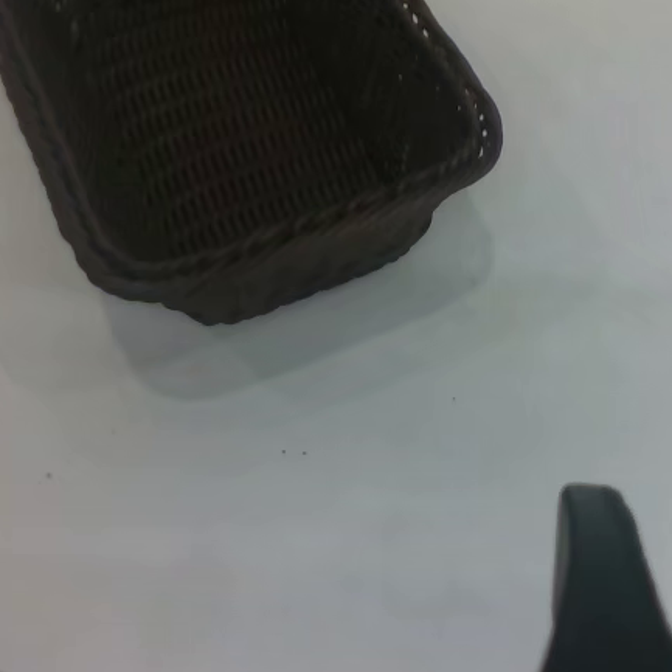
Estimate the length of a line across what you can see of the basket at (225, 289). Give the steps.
True size ≈ 19.5 cm
Opposite edges: (33, 157), (423, 0)
Size in pixels = √((423 − 33)² + (157 − 0)²) = 420 px
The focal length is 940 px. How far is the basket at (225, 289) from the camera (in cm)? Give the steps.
Depth = focal length × true size / size in pixels = 940 × 19.5 / 420 = 43.6 cm
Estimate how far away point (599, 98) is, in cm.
58.3
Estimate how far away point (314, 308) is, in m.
0.494
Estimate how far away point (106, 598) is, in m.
0.414
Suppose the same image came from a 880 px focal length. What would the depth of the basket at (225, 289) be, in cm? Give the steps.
Depth = focal length × true size / size in pixels = 880 × 19.5 / 420 = 40.9 cm
